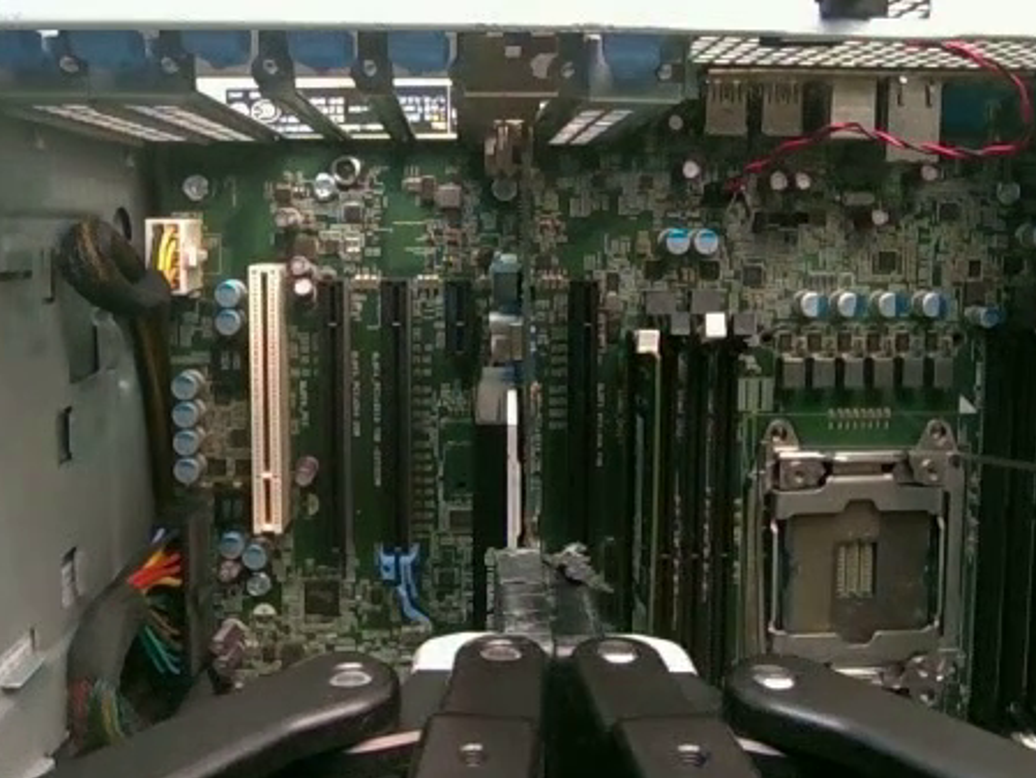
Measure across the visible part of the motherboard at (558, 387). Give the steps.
Real size ≈ 27.1 cm
Opposite edges: (176, 383), (986, 393)
Size in pixels = √((986 - 176)² + (393 - 383)²) = 810 px
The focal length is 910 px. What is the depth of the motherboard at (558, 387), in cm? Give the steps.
Distance from the camera = focal length · real size / size in pixels = 910 · 27.1 / 810 = 30.4 cm
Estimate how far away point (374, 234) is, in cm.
29.8
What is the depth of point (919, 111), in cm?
27.3
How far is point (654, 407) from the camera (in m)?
0.28
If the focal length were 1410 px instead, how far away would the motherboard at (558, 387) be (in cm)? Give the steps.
Distance from the camera = focal length · real size / size in pixels = 1410 · 27.1 / 810 = 47.2 cm
